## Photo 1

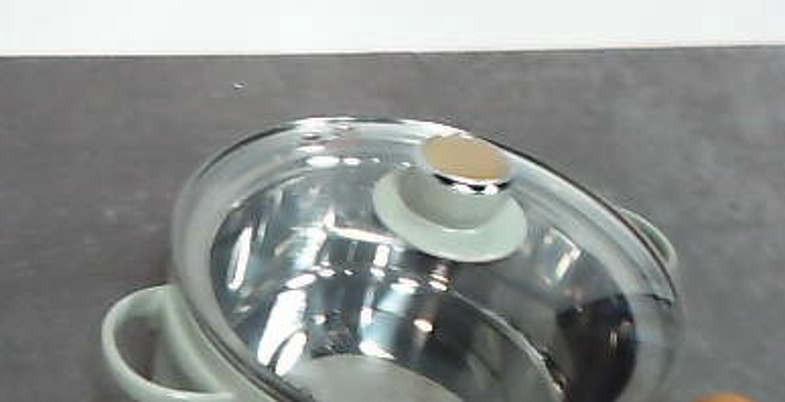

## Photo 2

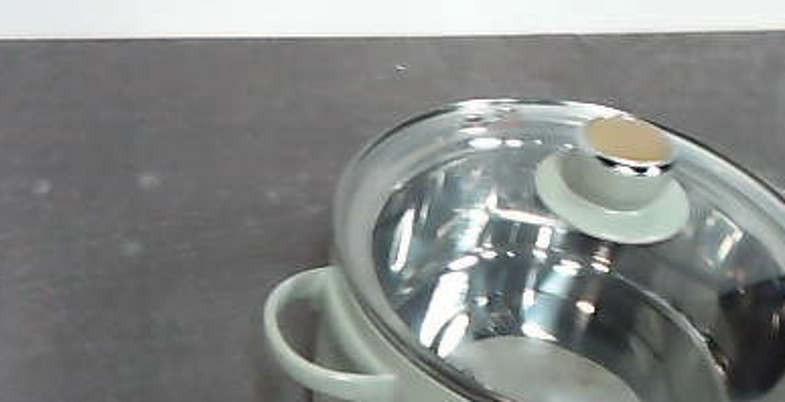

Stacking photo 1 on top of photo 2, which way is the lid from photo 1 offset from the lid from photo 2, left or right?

left

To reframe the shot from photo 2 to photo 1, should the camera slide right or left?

right

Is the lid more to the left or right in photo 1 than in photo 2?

left

